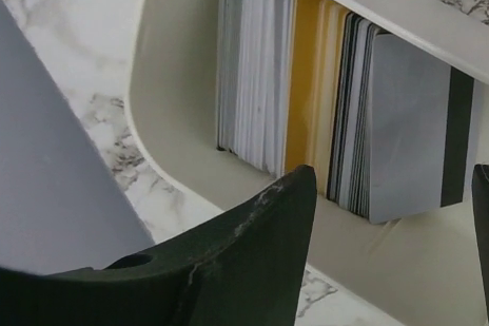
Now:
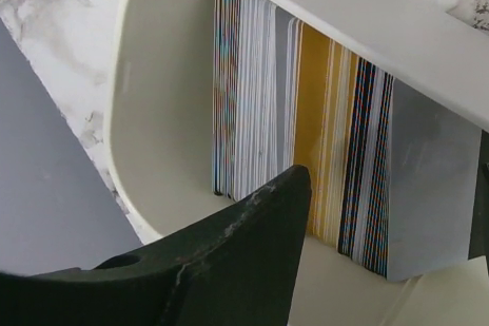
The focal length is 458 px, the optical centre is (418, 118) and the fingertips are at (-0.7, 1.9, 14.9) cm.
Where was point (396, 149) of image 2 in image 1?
[376, 101]
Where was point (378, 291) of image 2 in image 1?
[361, 231]
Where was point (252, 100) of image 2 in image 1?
[253, 60]
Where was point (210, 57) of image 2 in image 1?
[216, 24]
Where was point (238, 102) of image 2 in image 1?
[240, 62]
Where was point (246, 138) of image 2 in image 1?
[246, 96]
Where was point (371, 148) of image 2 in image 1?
[355, 102]
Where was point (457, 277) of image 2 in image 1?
[432, 224]
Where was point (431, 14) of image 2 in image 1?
out of view
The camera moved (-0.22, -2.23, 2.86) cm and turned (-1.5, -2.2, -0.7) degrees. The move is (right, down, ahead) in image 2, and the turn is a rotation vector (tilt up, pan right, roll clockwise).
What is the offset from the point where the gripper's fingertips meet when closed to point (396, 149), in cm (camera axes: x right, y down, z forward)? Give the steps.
Match in image 1: (376, 101)
Lens distortion: small
Corrected for the turn = (376, 101) rotated by (1.5, 2.2, 0.7) degrees = (394, 89)
Disparity in y = 89 - 149 = -60 px
Pixels from centre = 89 - 118 = -29 px
Depth = (focal length * move down - pixels from centre * move ahead) / disparity = (458 * (-2.23) - (-29) * 2.86) / (-60) = (-1021.34 - (-82.94)) / (-60) = -938.4 / (-60) = 15.6 cm
Right of the camera = (x - centre x) * depth / focal length = (396 - 418) * 15.6 / 458 = -0.7 cm
Down from the camera = (y - centre y) * depth / focal length = (149 - 118) * 15.6 / 458 = 1.1 cm
Offset = (right, down, depth) - fingertips = (-0.7, 1.1, 15.6) - (-0.7, 1.9, 14.9) = (0.0, -0.8, 0.7) cm
Between the fingers? maybe
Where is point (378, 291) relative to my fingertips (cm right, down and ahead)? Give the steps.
Match in image 1: (361, 231)
Lens distortion: small
Corrected for the turn = (361, 231) rotated by (1.5, 2.2, 0.7) degrees = (378, 217)
Disparity in y = 217 - 291 = -74 px
Pixels from centre = 217 - 118 = 99 px
Depth = (focal length * move down - pixels from centre * move ahead) / disparity = (458 * (-2.23) - 99 * 2.86) / (-74) = (-1021.34 - 283.14) / (-74) = -1304.48 / (-74) = 17.6 cm
Right of the camera = (x - centre x) * depth / focal length = (378 - 418) * 17.6 / 458 = -1.5 cm
Down from the camera = (y - centre y) * depth / focal length = (291 - 118) * 17.6 / 458 = 6.6 cm
Offset = (right, down, depth) - fingertips = (-1.5, 6.6, 17.6) - (-0.7, 1.9, 14.9) = (-0.8, 4.7, 2.7) cm
Between the fingers? no
